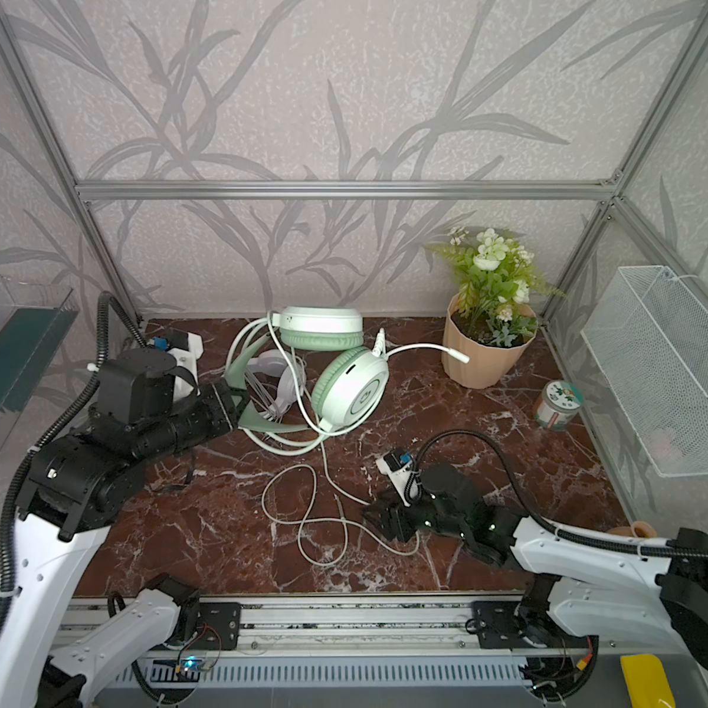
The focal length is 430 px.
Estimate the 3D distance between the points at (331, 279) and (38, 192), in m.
0.684
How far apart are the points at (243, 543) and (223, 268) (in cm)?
68.4
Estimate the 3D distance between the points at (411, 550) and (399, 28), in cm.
95.1
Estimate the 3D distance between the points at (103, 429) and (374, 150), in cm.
77.6
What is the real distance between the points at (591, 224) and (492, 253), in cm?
31.9
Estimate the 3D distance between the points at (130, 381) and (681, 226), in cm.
99.7
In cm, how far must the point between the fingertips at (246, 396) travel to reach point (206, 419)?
10.9
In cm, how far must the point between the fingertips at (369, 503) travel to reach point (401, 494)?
11.0
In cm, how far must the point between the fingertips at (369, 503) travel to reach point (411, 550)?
13.0
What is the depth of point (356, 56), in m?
0.788
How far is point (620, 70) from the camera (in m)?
0.806
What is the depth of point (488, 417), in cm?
103.1
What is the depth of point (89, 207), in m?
0.984
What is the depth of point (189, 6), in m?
0.733
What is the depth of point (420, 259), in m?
1.145
